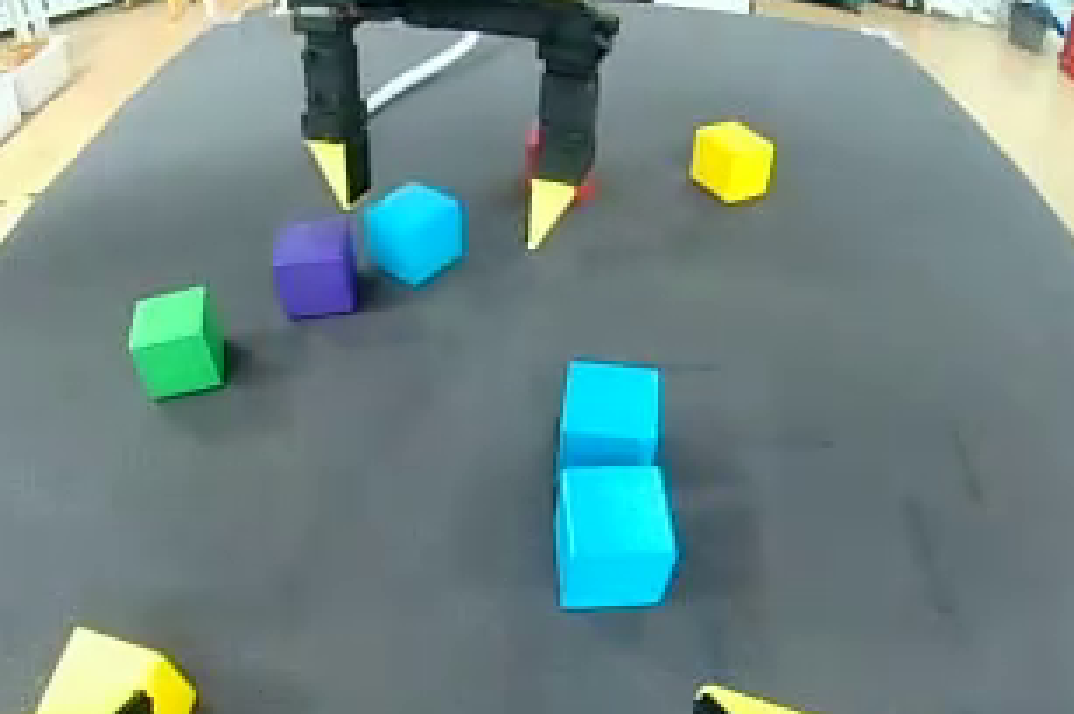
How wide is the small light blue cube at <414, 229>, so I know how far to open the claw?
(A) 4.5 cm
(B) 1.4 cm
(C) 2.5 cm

A

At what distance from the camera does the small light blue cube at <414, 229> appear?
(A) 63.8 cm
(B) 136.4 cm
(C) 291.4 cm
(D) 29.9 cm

D

